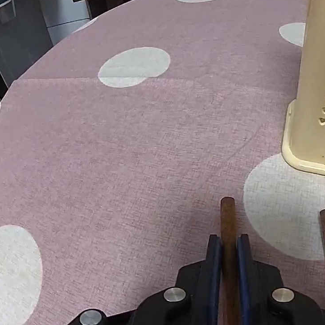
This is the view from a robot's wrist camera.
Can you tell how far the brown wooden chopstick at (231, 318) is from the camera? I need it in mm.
About 104 mm
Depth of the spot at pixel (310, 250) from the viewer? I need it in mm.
About 114 mm
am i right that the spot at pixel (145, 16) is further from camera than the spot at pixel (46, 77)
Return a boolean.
True
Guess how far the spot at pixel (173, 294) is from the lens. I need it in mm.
About 79 mm
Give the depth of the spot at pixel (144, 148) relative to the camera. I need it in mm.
About 177 mm
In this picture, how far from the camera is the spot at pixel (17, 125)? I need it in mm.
About 229 mm
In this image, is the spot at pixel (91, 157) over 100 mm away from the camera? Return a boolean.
True
